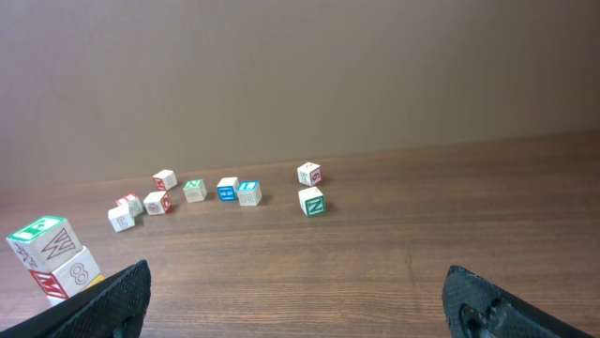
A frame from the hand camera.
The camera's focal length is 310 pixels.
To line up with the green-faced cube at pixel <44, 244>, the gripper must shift left.
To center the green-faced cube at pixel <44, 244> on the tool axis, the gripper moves 18.9 cm left and 7.4 cm down.
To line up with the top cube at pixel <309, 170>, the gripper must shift right.
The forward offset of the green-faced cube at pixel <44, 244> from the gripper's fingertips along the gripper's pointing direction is 10.7 cm.
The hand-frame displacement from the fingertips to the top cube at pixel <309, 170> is 1.9 cm right, 15.0 cm down and 40.4 cm forward.
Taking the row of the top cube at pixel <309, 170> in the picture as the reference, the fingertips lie below it.
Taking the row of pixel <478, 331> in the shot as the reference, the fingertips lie above it.
